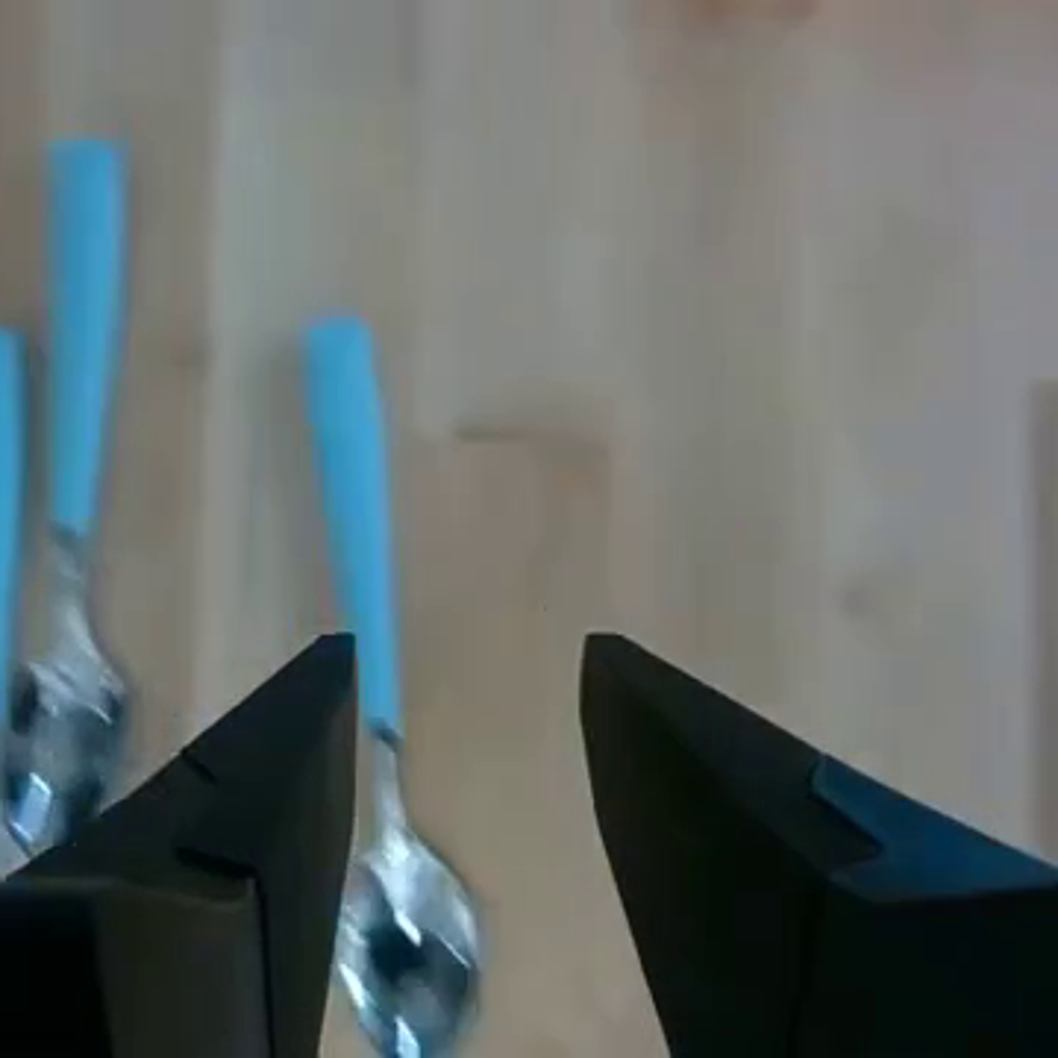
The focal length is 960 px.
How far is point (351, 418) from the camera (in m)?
0.21
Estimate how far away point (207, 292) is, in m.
0.22
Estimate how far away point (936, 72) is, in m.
0.20
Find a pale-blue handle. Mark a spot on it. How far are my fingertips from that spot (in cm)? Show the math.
Where the fingertips would meet: pixel (498, 691), depth ≈ 10.9 cm
Pale-blue handle: pixel (342, 377), depth ≈ 20.7 cm
Forward = object depth - fingertip depth = 20.7 - 10.9 = 9.8 cm
Right of the fingertips ≈ -2.4 cm
Down from the fingertips ≈ -5.1 cm
Straight-line distance = √(forward² + right² + down²) = √(9.8² + (-2.4)² + (-5.1)²) = 11.3 cm
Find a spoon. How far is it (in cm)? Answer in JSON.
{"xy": [409, 953], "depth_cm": 19.9}
